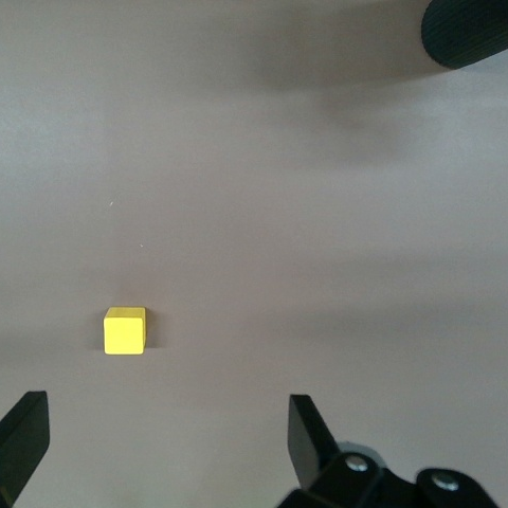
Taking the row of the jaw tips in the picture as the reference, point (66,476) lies below it.
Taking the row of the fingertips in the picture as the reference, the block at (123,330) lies above it.
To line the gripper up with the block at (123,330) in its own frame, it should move 3 inches left and 3 inches down.
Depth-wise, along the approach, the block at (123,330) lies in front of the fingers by 14 inches.
